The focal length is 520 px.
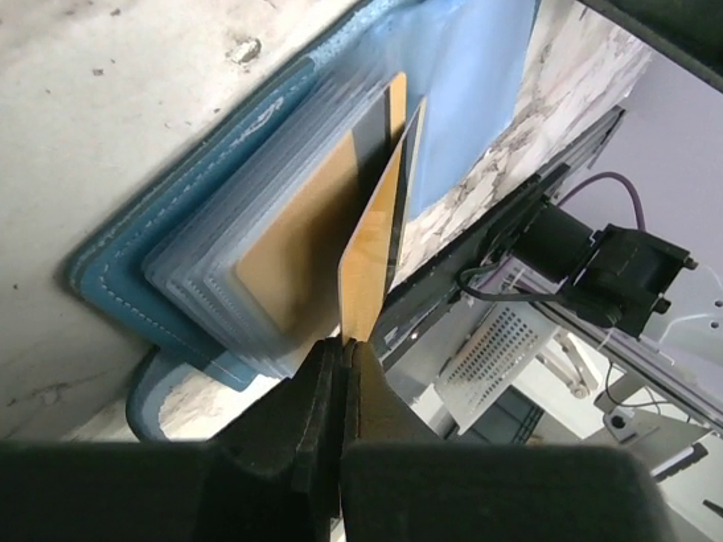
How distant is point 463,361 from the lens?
1015mm

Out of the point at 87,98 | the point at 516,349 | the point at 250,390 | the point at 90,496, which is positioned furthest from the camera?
the point at 516,349

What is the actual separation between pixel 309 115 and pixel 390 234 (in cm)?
5.6

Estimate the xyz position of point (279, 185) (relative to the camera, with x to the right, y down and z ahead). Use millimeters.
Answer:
(-15, -15, 95)

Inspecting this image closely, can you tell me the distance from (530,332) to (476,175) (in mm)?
687

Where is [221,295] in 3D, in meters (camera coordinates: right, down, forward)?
(-0.026, 0.005, 0.097)

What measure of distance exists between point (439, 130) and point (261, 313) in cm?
7.6

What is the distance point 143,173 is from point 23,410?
52mm

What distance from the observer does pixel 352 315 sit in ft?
0.457

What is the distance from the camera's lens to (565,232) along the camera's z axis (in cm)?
47.3

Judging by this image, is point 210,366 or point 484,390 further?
point 484,390

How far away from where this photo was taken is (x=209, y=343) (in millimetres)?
129

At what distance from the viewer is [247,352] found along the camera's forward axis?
0.440 feet

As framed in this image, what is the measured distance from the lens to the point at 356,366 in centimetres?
11.7

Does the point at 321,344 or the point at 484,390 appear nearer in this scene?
the point at 321,344

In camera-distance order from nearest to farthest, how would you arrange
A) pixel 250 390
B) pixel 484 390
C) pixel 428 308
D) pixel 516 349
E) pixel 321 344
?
pixel 321 344 < pixel 250 390 < pixel 428 308 < pixel 516 349 < pixel 484 390

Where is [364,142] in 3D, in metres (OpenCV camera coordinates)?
(0.001, -0.027, 0.109)

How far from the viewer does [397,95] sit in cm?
11.1

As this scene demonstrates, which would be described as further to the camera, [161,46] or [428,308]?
[428,308]

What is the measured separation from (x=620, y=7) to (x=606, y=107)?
0.461m

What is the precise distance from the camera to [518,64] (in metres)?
0.172

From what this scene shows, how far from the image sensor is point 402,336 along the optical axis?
1.257ft

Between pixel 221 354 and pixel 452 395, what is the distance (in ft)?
3.199
